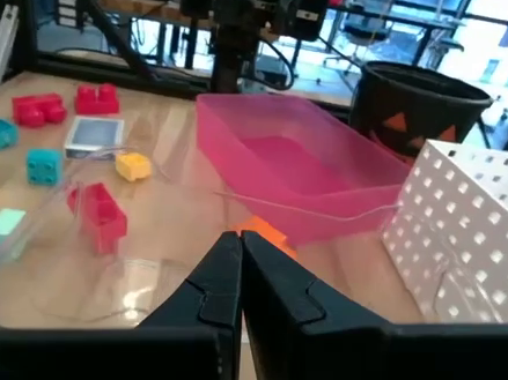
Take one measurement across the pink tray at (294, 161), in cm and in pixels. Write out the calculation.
Actual size ≈ 27.8 cm
Opposite edges: (197, 102), (379, 223)
Size in the image = √((379 - 197)² + (223 - 102)²) = 219 px
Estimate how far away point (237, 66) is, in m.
0.657
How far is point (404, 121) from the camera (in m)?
0.491
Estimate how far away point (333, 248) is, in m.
0.397
